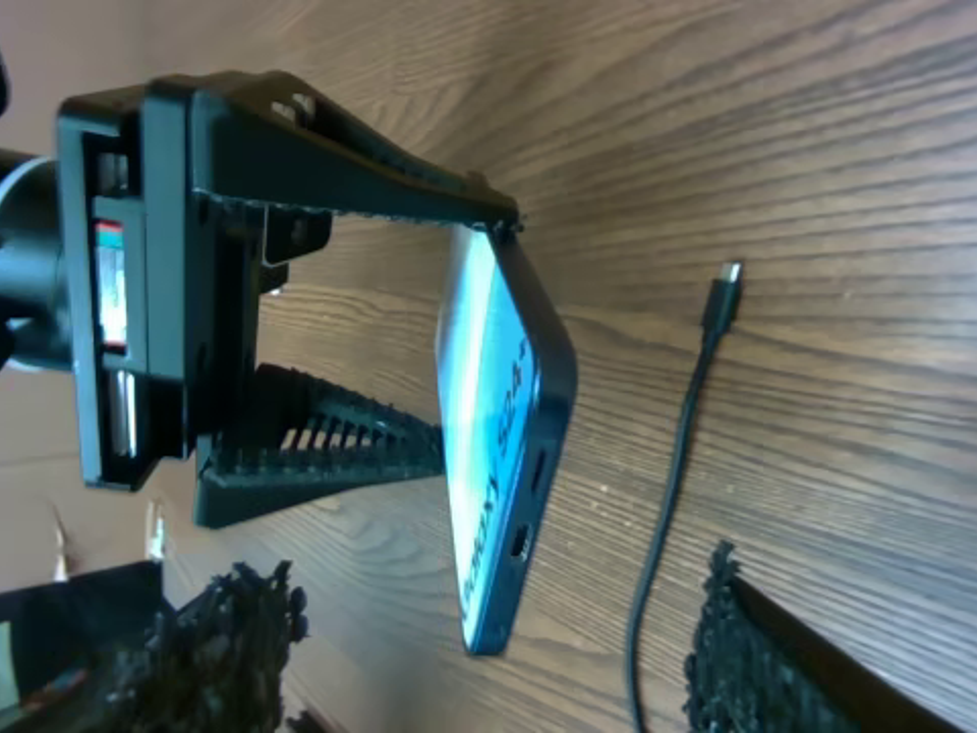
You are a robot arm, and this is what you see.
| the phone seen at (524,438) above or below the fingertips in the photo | above |
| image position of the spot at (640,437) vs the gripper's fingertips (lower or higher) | higher |
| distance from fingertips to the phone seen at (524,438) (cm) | 2.9 |
